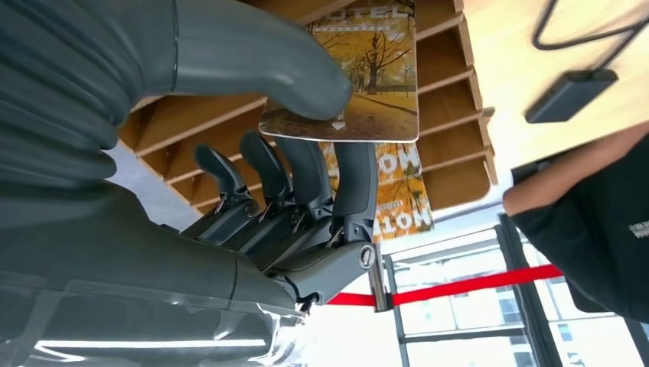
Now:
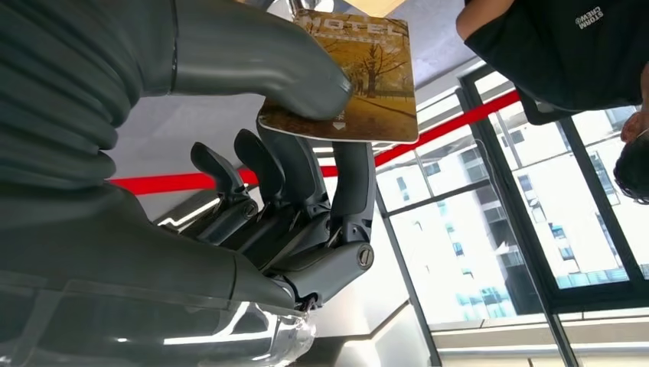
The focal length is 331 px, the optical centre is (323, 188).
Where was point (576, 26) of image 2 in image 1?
[630, 232]
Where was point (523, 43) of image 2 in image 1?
[571, 236]
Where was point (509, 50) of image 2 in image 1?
[556, 239]
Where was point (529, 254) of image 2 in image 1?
out of view
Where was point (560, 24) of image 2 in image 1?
[612, 227]
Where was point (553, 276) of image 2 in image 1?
out of view
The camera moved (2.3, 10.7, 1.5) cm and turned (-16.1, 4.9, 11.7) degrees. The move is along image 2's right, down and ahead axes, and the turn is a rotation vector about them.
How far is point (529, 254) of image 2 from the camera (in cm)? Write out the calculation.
Match in image 1: out of view, so can't triangulate
Estimated depth: about 295.2 cm
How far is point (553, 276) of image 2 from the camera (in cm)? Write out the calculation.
Match in image 1: out of view, so can't triangulate
Estimated depth: about 293.7 cm
